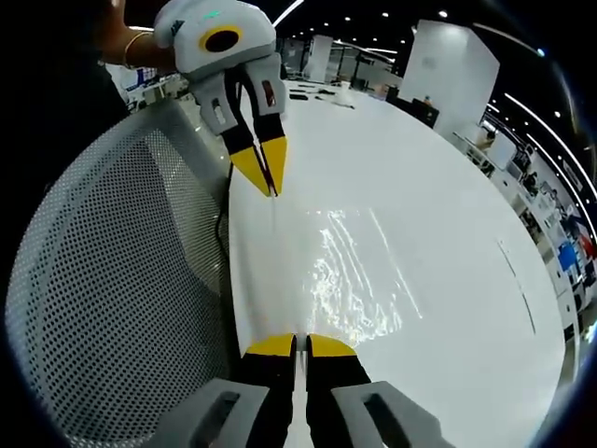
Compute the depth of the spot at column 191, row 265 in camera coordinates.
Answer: About 17.4 centimetres.
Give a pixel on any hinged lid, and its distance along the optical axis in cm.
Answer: I don't see the hinged lid anywhere in the frame.
